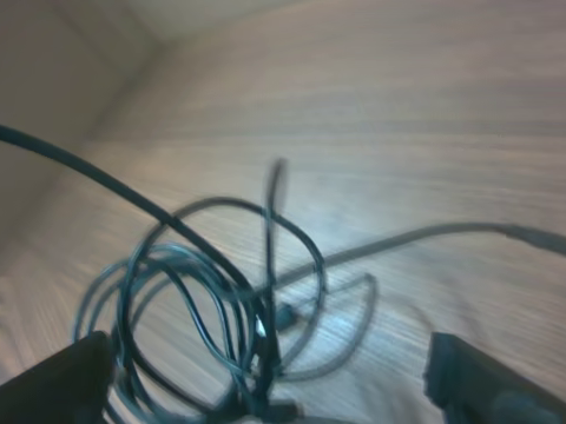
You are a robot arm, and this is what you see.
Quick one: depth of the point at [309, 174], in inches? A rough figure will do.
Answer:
13in
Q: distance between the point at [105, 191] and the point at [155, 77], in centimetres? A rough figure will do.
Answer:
28cm
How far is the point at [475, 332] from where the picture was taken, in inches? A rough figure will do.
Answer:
8in
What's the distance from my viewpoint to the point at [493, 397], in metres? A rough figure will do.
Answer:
0.07m
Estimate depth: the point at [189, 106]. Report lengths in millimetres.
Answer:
561mm
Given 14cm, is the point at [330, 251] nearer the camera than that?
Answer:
No
